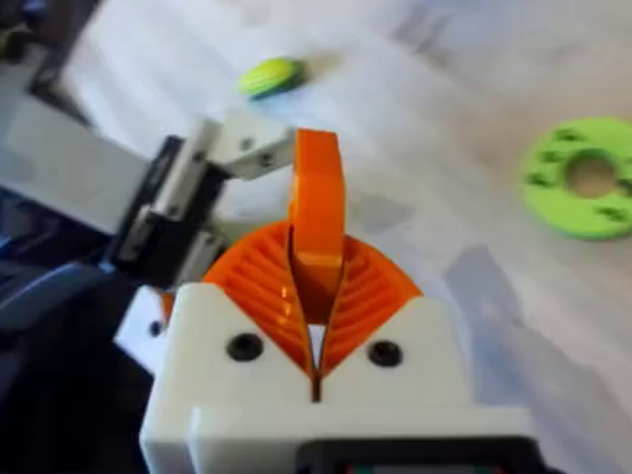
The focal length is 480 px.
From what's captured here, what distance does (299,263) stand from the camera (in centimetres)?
17.8

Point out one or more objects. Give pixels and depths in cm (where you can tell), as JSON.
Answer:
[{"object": "small orange ribbed plastic wedge", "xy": [316, 198], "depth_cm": 18.5}, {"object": "bright green ring-shaped disc", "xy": [594, 177]}]

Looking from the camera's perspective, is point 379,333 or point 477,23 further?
point 477,23

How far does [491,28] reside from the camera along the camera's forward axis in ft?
1.43

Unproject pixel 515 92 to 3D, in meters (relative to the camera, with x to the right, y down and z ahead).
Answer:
(0.167, -0.121, 0.408)

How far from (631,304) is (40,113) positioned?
0.39 metres

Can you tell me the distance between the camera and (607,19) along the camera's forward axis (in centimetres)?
38.6

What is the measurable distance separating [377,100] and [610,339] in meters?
0.29

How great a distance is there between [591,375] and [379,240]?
0.623 feet

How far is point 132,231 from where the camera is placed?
0.30 metres

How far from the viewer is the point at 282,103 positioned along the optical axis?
0.54 metres

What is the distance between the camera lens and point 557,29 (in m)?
0.40

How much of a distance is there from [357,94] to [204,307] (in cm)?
38.7

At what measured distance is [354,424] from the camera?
0.11 meters

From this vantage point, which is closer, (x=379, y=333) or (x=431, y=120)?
(x=379, y=333)

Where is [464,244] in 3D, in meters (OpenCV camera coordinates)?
(0.120, 0.006, 0.397)

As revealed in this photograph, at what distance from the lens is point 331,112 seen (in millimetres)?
504

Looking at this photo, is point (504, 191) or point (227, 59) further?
point (227, 59)
